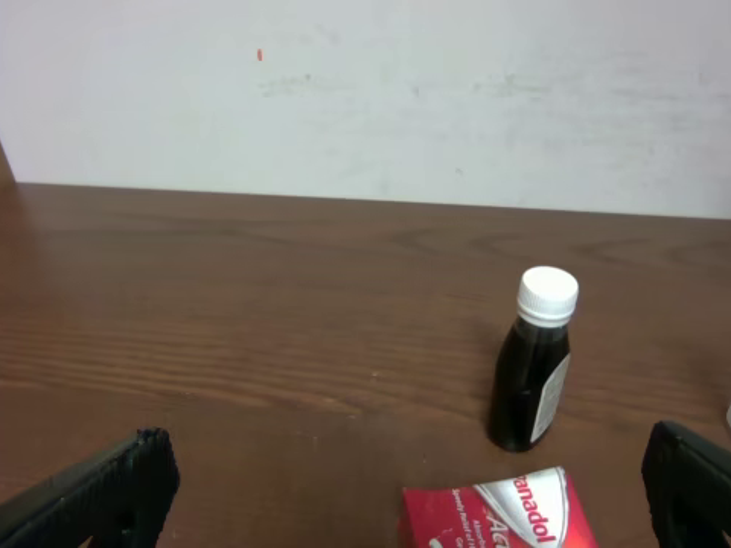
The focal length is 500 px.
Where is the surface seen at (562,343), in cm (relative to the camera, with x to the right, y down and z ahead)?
(10.8, 3.8, 26.4)

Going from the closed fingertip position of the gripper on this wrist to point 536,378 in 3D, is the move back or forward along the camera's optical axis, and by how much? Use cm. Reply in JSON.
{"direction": "forward", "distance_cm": 17.0}

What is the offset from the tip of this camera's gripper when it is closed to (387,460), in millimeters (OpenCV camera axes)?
(8, 77, 199)

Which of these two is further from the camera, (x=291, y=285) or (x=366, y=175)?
(x=366, y=175)

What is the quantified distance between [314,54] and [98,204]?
32.8 cm

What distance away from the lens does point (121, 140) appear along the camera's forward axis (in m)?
0.628

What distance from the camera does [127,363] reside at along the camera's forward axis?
0.375 meters

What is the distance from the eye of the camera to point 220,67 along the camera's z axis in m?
0.556

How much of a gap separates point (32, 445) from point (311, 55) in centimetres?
42.8

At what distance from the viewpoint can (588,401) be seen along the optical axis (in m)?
0.328

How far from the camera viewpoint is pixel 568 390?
1.107 ft

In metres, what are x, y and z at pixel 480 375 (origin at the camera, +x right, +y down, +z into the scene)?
(0.084, 0.073, 0.354)

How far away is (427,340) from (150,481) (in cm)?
31.2

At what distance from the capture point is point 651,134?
51.5 cm

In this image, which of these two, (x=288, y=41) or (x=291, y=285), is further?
(x=288, y=41)

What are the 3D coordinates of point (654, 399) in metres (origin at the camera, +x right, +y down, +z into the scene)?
(0.199, 0.087, 0.326)

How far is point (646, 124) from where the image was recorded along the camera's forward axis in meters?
0.510

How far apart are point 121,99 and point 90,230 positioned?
16.1 centimetres

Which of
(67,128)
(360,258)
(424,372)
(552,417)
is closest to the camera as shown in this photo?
(552,417)

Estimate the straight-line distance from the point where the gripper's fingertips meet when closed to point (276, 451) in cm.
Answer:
22.8

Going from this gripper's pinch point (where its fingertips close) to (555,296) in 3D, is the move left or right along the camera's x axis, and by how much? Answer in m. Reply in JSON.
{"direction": "right", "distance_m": 0.092}

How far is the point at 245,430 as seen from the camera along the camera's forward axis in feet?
1.041

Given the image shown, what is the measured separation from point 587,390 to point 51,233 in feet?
1.843

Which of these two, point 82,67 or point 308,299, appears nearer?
point 308,299

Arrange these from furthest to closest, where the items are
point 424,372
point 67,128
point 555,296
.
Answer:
point 67,128, point 424,372, point 555,296

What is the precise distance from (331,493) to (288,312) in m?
0.179

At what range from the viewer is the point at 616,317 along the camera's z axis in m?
0.406
